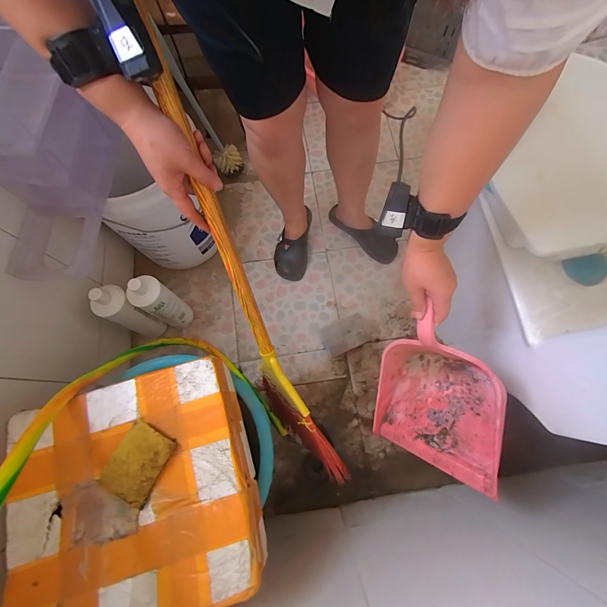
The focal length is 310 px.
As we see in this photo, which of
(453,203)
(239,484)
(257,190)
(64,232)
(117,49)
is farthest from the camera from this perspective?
(257,190)

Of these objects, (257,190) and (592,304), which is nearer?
(592,304)

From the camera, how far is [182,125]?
1.157 ft

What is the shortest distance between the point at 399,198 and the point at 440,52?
45.10 inches

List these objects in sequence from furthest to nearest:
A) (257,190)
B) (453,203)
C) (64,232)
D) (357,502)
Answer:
(257,190) > (357,502) > (64,232) > (453,203)

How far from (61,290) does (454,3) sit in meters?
1.389

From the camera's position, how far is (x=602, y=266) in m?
0.509

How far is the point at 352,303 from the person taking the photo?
910 mm

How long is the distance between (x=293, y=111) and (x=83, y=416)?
0.610 meters

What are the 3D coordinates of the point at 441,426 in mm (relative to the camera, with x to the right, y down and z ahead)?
(260, 233, 577)

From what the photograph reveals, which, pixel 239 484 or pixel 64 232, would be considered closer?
pixel 239 484

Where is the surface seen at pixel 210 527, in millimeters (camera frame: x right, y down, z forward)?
(-118, 283, 386)

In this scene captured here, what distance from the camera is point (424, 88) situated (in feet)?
3.816

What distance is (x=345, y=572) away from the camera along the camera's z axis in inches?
18.04

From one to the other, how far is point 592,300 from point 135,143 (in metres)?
0.697

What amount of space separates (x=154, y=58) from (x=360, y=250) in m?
0.745

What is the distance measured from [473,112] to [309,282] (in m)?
0.666

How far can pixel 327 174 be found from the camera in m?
1.042

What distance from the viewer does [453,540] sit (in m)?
0.548

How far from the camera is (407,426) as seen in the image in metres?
0.621

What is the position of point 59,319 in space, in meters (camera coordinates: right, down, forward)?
(-0.552, 0.035, 0.693)

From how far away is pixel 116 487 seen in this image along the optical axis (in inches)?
15.50

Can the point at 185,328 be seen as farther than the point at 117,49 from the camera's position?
Yes
